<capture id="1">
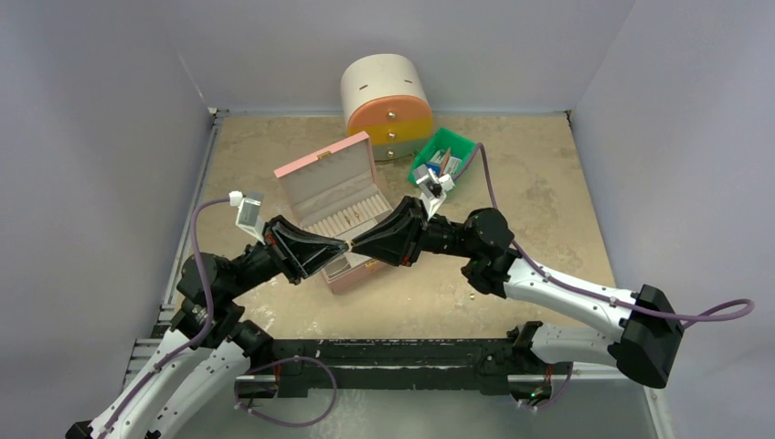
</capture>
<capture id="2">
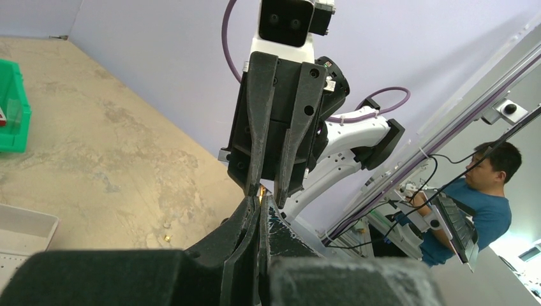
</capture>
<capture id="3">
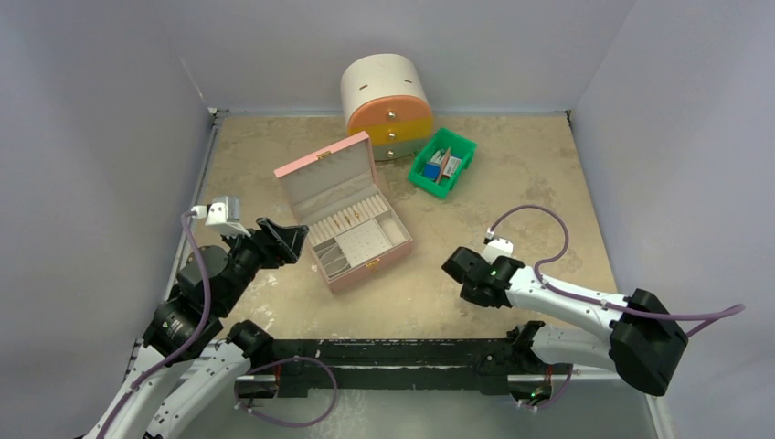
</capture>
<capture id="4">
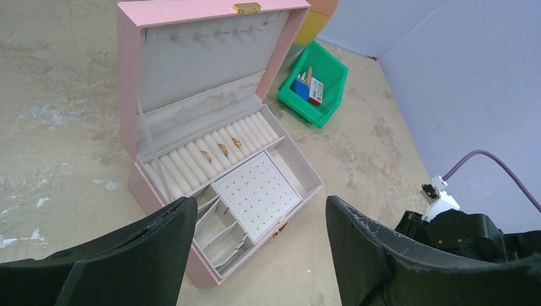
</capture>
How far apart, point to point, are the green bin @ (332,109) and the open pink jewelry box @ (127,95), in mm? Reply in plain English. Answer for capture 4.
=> Estimated: 424 millimetres.
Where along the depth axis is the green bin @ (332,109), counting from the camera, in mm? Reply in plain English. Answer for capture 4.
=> About 584 millimetres from the camera.
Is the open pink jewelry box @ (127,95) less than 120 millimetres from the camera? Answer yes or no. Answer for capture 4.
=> no
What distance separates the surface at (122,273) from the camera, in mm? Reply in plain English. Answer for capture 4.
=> Depth: 75 millimetres.
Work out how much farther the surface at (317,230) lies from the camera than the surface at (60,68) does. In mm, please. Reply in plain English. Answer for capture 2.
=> Roughly 230 millimetres farther from the camera.
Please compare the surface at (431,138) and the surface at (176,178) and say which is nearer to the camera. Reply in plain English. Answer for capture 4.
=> The surface at (176,178), it seems.
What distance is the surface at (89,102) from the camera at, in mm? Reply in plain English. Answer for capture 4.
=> The surface at (89,102) sits about 390 millimetres away.
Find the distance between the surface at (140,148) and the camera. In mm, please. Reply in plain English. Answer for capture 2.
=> About 668 millimetres.
